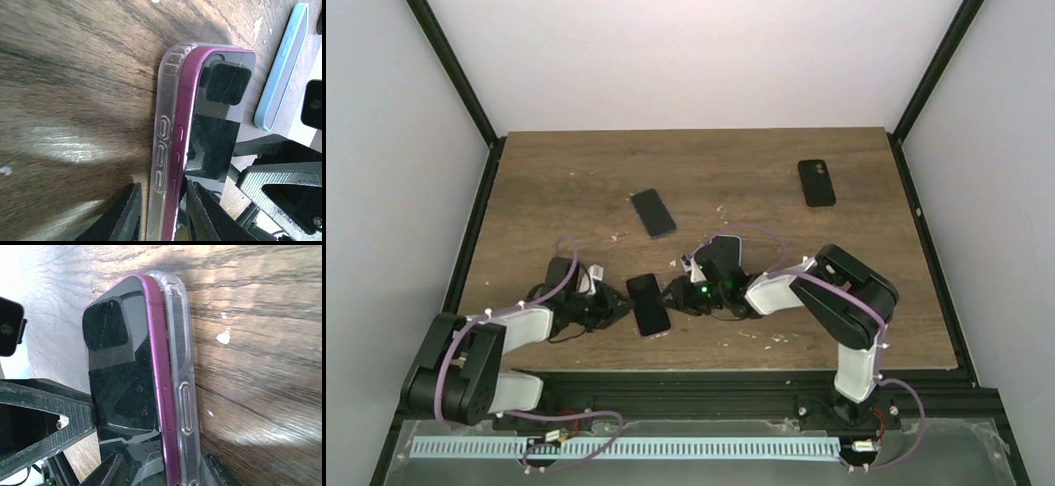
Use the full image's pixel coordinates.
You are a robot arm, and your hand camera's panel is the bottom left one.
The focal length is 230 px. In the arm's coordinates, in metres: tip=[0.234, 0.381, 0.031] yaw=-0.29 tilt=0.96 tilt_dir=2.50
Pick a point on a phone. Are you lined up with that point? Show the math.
Phone: pixel (125, 379)
Spot straight below the gripper: (162, 467)
Offset right in the picture ≈ -0.022 m
Offset up in the picture ≈ 0.035 m
Picture right, in the arm's axes = (cos(yaw), sin(yaw)) = (cos(-0.29), sin(-0.29)) = (0.958, -0.286)
Picture up, in the arm's axes = (-sin(yaw), cos(yaw)) = (0.286, 0.958)
Move = offset right × picture right + offset up × picture up = -0.022 × (0.958, -0.286) + 0.035 × (0.286, 0.958) = (-0.011, 0.040) m
Goal = tip + move = (0.234, 0.381) + (-0.011, 0.040) = (0.223, 0.421) m
Distance to move = √((-0.011)² + 0.040²) = 0.041 m
Lined up (within 0.02 m)? 0.041 ≥ 0.02, so no
